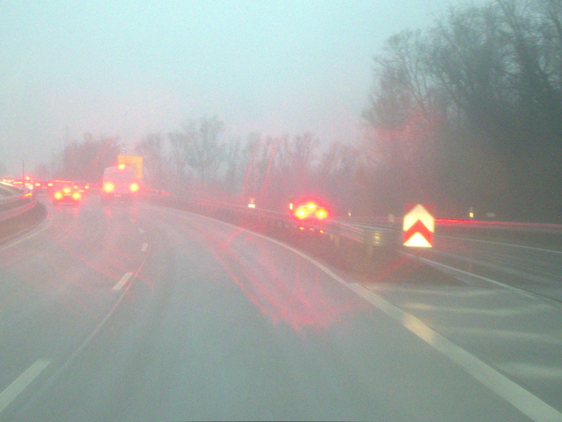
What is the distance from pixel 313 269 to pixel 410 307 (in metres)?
1.83

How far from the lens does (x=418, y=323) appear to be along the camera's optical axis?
2113 centimetres

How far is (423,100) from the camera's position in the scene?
21.0 meters

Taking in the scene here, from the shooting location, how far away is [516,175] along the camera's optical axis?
2097 centimetres

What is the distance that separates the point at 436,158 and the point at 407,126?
30.1 inches

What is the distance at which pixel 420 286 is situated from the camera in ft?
69.2

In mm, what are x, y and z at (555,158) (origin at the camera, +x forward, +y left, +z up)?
(20743, -4708, 895)

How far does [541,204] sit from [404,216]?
237 centimetres

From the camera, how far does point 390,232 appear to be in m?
21.1

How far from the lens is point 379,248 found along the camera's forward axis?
69.5 ft

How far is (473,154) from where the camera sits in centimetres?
2102

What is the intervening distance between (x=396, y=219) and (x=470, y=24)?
3580mm

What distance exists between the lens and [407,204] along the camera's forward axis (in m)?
21.2

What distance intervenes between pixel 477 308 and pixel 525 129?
10.4 feet

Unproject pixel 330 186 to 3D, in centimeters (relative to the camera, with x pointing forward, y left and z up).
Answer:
(2123, -87, 43)

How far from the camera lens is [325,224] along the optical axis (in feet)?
69.2

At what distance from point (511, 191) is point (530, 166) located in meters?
0.53

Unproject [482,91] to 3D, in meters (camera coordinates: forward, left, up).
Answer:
(21.00, -3.51, 2.05)
